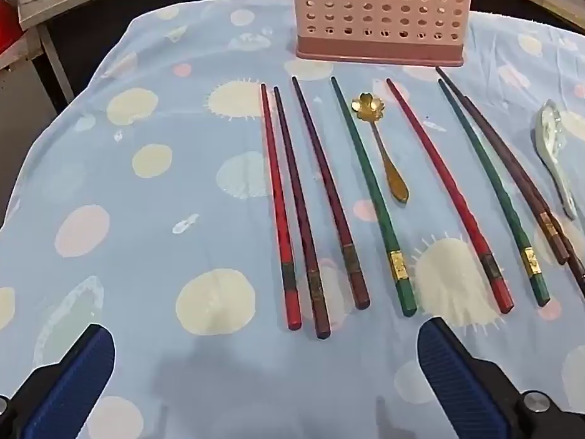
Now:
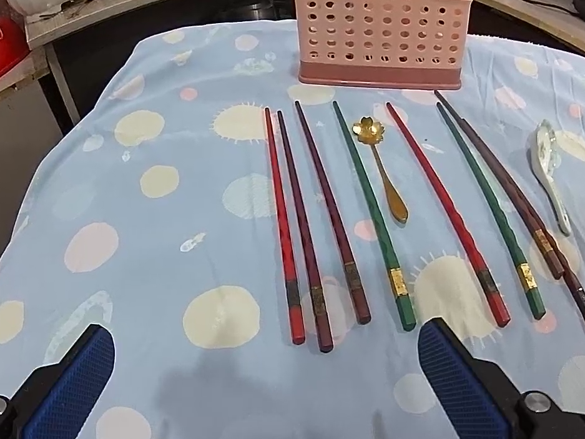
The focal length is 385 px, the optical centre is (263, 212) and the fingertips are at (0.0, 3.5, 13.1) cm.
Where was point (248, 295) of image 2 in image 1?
[243, 278]
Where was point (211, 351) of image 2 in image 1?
[205, 338]
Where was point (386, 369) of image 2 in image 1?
[387, 355]
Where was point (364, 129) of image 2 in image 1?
[364, 106]
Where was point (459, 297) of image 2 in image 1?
[462, 282]
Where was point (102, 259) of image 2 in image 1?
[94, 243]
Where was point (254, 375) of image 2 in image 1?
[249, 361]
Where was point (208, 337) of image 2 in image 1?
[202, 323]
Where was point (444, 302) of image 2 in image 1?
[446, 287]
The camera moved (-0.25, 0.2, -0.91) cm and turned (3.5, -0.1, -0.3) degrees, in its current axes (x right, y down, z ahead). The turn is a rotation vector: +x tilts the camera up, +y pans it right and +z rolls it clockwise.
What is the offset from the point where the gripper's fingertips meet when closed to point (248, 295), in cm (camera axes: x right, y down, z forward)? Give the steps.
In image 1: (243, 278)
Lens distortion: small
Corrected for the turn = (243, 278) rotated by (-3.5, 0.1, 0.3) degrees = (243, 302)
Parallax in y = 302 - 295 = 7 px, too small to triangulate
Depth ≈ 22.9 cm
Right of the camera = (x - centre x) × depth / focal length = (248 - 263) × 22.9 / 385 = -0.9 cm
Down from the camera = (y - centre y) × depth / focal length = (295 - 212) × 22.9 / 385 = 4.9 cm
From the fingertips = (right, down, depth) - fingertips = (-0.9, 4.9, 22.9) - (0.0, 3.5, 13.1) = (-0.9, 1.4, 9.8) cm
Between the fingers? no
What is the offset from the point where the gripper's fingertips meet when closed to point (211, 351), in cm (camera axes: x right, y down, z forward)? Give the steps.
In image 1: (205, 338)
Lens distortion: too large to triangulate
Depth ≈ 20.4 cm
Right of the camera ≈ -2.9 cm
Down from the camera ≈ 7.8 cm
From the fingertips = (right, down, depth) - fingertips = (-2.9, 7.8, 20.4) - (0.0, 3.5, 13.1) = (-2.9, 4.3, 7.3) cm
Between the fingers? no
